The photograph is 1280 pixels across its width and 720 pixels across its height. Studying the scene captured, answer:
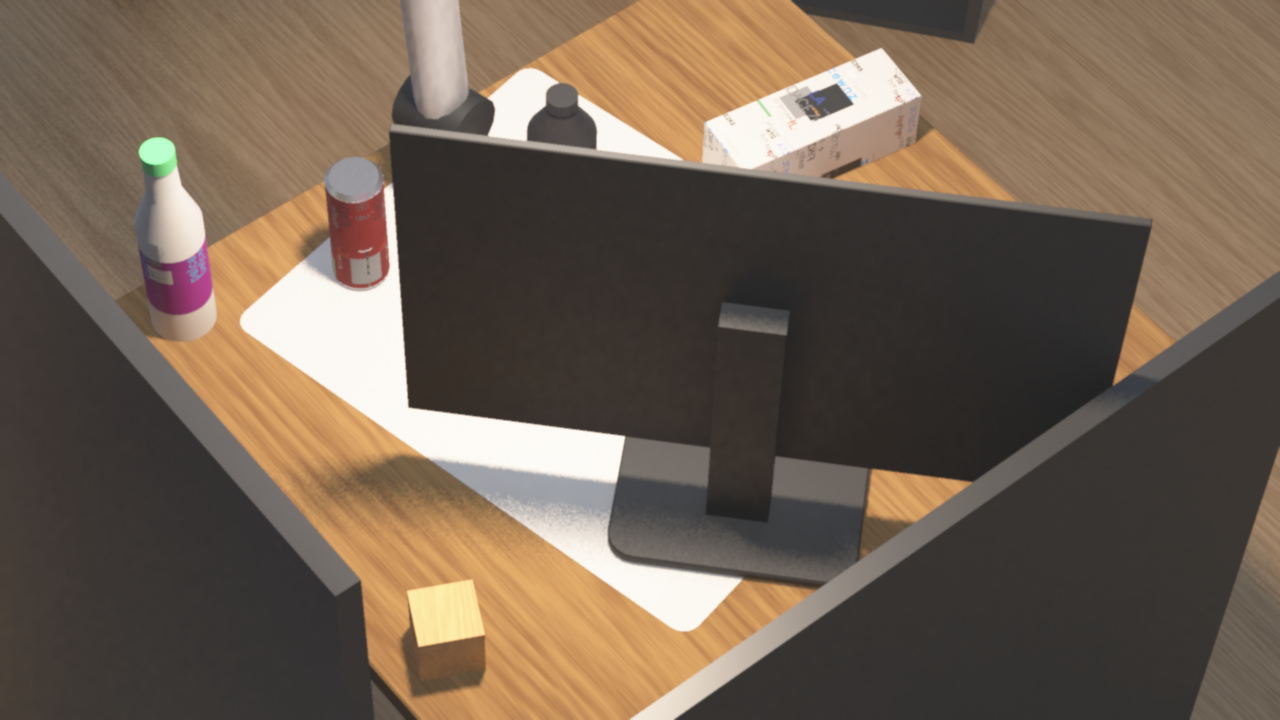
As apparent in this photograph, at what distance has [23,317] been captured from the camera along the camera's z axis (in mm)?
2183

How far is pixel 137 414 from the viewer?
2.065 m

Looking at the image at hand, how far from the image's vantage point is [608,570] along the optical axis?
2.614 m

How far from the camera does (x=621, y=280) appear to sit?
2.437 metres

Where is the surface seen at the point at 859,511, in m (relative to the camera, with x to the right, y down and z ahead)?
(0.193, 0.133, 2.644)

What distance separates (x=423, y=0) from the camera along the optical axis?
259.1 cm

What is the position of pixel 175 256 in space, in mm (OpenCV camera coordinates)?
(-409, -91, 2657)

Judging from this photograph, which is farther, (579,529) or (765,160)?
(765,160)

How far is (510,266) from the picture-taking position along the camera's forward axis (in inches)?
96.22

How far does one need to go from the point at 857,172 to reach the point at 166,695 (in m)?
0.874

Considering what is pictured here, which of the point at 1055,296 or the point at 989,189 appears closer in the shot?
the point at 1055,296

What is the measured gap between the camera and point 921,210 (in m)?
2.315

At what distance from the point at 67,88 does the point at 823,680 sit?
78.26 inches

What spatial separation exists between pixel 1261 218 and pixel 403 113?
5.204 feet

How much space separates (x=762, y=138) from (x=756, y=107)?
0.128 ft

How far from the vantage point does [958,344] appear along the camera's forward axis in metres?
2.440

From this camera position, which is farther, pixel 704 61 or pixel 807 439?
pixel 704 61
